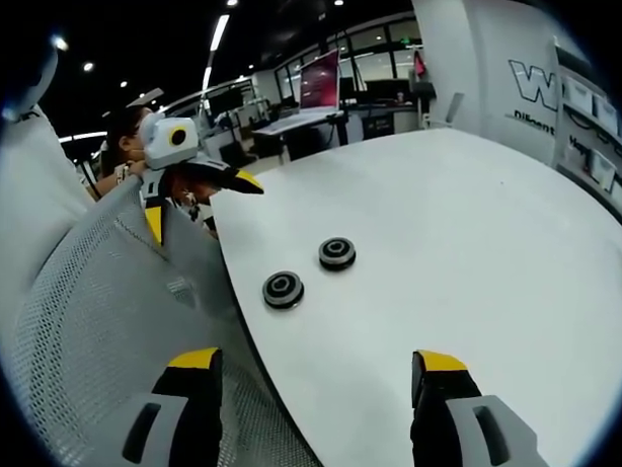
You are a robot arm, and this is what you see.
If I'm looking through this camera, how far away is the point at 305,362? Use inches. 6.4 in
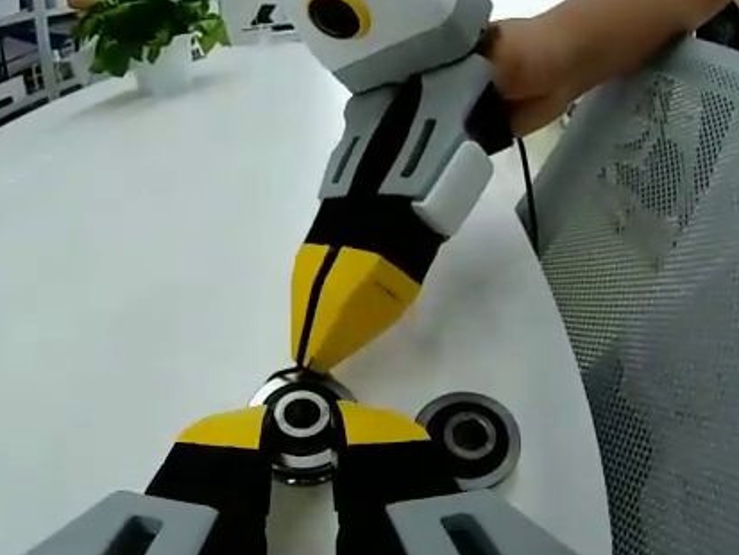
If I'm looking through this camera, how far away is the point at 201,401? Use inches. 5.8 in
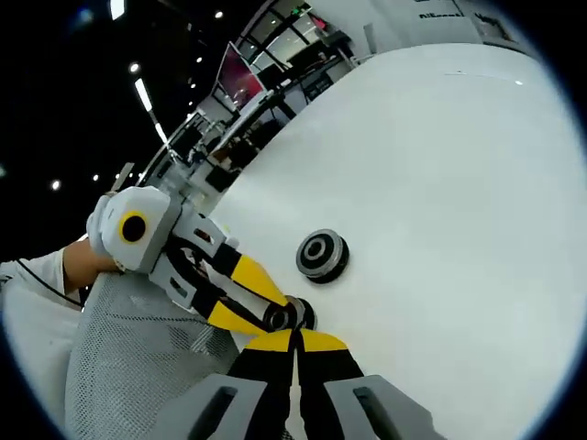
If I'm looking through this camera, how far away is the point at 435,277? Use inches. 3.9 in
